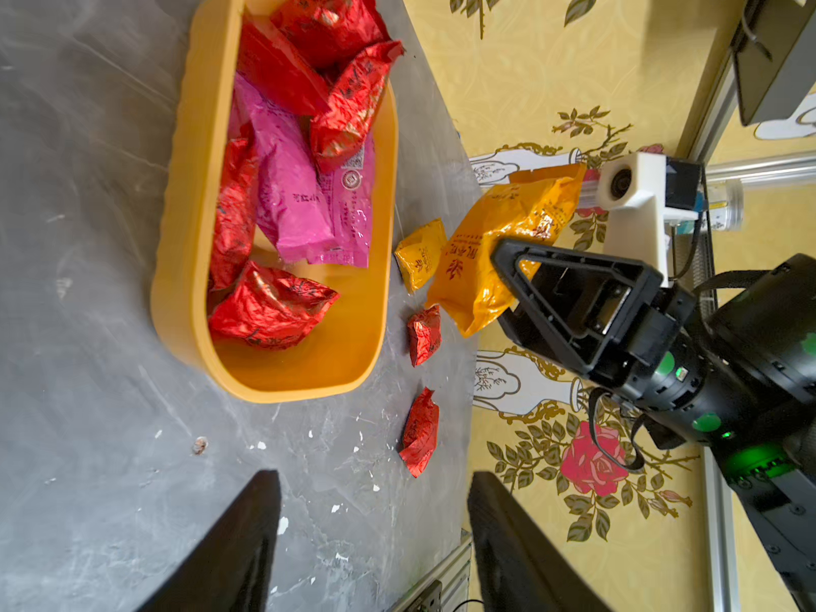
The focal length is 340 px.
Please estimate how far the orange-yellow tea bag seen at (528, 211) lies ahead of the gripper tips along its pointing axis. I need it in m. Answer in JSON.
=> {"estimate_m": 0.141}
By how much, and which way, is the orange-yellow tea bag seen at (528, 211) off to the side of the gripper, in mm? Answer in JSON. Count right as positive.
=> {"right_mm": 95}
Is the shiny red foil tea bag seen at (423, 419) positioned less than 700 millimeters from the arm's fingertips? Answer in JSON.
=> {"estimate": true}
